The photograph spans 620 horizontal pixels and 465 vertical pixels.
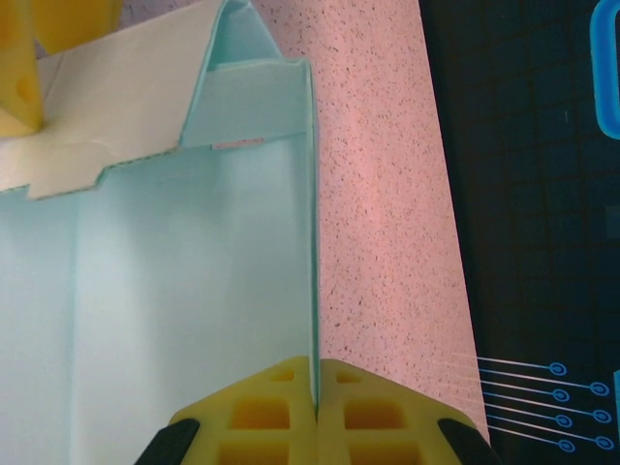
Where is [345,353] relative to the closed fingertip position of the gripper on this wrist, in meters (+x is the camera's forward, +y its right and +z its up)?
(0.182, 0.023, -0.050)

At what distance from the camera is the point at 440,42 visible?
0.432 meters

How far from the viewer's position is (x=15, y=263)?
132 millimetres

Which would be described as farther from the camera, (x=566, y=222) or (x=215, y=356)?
(x=566, y=222)

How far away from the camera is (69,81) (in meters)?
0.080

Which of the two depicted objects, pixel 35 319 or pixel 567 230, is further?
pixel 567 230

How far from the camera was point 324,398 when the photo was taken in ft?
0.229

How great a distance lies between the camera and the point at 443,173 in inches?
16.87

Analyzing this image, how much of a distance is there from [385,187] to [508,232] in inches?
8.26

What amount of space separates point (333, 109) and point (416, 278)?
18.1 centimetres

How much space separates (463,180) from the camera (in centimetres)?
46.1

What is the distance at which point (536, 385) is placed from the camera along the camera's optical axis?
0.476 m

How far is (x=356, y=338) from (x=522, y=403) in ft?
1.148

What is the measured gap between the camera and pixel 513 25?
385 millimetres

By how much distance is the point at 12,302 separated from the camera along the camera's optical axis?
13.1 centimetres

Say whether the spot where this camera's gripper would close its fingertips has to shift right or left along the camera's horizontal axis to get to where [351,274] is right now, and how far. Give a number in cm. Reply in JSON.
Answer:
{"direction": "right", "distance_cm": 2.8}

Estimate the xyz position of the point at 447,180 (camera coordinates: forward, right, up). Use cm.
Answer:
(43.8, 15.7, 6.5)

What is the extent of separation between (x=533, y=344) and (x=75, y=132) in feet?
1.736

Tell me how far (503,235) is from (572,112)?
148 mm

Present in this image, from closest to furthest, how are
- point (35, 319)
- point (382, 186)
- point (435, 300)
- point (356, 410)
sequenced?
point (356, 410), point (35, 319), point (382, 186), point (435, 300)

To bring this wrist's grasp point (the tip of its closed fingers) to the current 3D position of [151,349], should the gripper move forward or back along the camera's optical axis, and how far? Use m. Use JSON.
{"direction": "forward", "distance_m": 0.064}

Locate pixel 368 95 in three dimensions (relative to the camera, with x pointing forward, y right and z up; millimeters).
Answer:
(315, 48, 117)

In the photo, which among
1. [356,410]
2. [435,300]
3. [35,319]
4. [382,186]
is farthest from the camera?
[435,300]

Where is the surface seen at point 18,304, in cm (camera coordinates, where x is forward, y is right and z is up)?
(13.3, -10.3, -2.4)

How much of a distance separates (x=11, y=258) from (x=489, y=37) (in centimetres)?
45.6

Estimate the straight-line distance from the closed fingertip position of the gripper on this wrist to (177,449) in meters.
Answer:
0.043

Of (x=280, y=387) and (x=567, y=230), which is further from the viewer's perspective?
(x=567, y=230)
